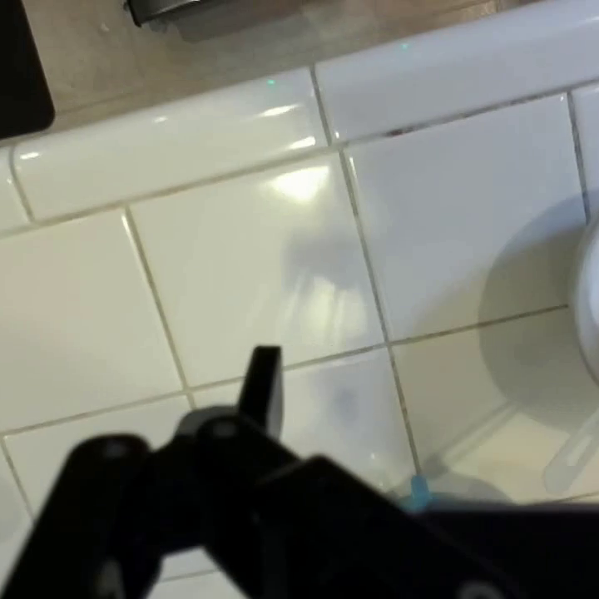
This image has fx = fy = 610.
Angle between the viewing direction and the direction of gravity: 14 degrees
